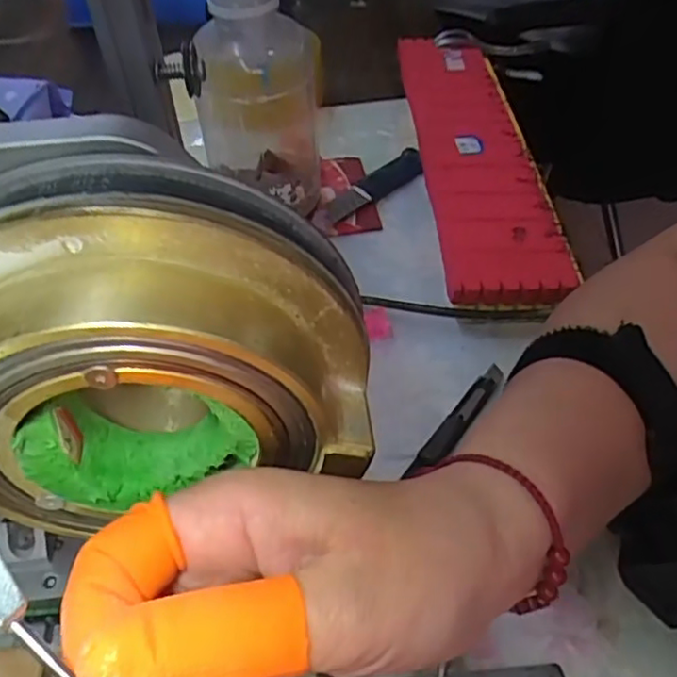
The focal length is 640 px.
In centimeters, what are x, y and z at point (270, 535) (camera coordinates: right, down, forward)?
(-1.6, 4.5, 14.7)

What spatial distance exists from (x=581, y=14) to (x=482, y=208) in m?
0.472

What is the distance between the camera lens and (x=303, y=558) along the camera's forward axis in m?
0.150

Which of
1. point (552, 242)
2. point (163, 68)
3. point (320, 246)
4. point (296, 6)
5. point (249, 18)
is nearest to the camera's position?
point (320, 246)

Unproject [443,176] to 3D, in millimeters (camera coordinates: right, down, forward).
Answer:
(72, -110, 434)

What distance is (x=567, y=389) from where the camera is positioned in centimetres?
21.8

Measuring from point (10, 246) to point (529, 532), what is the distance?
145 mm

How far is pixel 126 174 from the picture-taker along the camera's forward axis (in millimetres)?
144

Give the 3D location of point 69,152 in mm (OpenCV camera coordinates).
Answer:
(-61, -42, 144)

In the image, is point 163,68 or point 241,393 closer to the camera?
point 241,393

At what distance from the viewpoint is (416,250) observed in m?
0.435

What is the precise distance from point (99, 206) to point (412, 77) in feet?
1.442

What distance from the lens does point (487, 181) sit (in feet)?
1.416

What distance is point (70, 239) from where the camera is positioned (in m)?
0.136

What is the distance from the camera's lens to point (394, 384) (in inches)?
14.19

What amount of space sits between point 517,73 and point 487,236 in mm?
281

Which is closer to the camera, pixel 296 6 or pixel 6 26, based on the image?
pixel 296 6

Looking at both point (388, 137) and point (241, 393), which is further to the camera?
point (388, 137)

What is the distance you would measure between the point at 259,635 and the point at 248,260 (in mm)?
80

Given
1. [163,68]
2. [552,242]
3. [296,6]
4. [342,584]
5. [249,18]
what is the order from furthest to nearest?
[296,6] > [552,242] > [249,18] > [163,68] > [342,584]

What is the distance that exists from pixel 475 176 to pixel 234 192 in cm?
31.7

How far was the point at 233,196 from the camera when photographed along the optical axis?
15.2 centimetres

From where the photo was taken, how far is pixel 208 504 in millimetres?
150
